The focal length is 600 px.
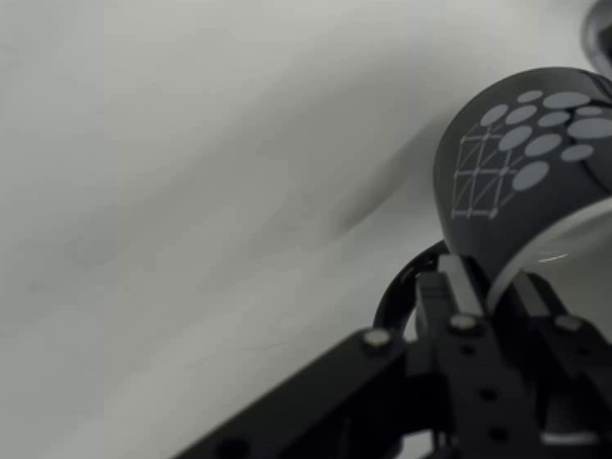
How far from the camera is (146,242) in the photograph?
301mm

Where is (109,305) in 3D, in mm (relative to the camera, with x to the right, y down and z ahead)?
(-95, 37, 308)

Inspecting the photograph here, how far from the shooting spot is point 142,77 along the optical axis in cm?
28.0

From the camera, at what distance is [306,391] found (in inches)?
4.11

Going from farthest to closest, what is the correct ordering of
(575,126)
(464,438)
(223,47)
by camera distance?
(223,47), (575,126), (464,438)

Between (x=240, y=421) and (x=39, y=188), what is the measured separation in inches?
8.90

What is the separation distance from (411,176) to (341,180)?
0.036 metres

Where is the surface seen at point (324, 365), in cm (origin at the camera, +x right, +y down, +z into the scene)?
(0.3, 2.5, 11.2)

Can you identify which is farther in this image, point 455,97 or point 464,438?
point 455,97

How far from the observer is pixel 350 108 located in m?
0.293

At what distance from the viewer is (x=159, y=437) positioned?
330 mm

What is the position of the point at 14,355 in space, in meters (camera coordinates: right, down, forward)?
(-0.140, 0.061, 0.310)

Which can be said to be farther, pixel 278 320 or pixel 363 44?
pixel 278 320

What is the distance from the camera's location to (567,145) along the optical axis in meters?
0.158

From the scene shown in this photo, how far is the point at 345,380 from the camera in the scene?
10.7 cm

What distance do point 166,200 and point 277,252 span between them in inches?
2.30

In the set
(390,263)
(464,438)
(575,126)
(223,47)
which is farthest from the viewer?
(390,263)

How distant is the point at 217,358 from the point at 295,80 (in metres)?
0.147

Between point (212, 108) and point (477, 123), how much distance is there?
134mm

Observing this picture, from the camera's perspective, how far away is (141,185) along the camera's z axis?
29.3 centimetres

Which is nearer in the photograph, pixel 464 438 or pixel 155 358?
pixel 464 438

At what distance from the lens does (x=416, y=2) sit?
0.928 feet

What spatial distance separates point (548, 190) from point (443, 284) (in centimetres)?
3.6
